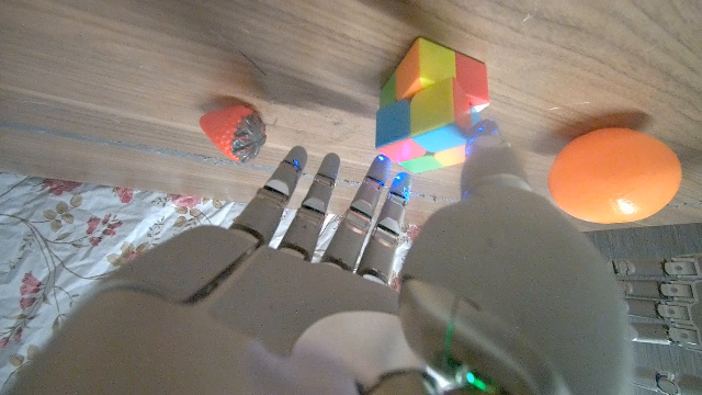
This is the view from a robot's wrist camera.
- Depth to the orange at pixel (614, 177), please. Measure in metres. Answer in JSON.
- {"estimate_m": 0.177}
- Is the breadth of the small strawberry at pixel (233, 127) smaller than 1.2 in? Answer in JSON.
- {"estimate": false}
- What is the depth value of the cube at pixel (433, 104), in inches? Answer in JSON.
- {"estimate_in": 4.9}
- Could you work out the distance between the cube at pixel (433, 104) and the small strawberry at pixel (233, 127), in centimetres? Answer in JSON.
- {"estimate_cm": 14.3}
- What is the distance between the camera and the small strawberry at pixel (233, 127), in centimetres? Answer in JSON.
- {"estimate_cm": 18.3}
